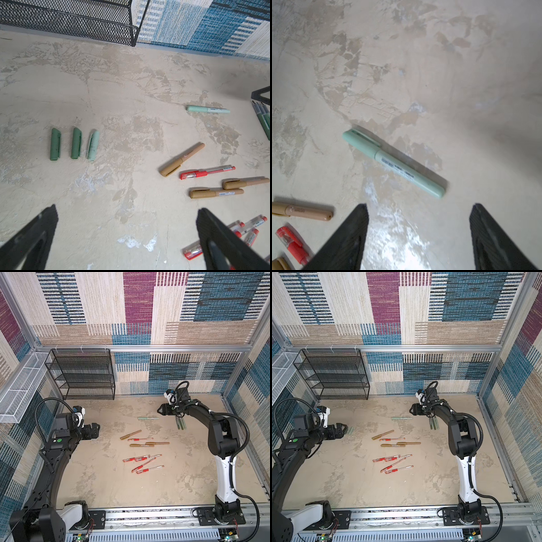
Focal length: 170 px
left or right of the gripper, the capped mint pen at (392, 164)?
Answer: Left.
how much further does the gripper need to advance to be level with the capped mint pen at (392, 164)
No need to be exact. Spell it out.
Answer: Eight centimetres.
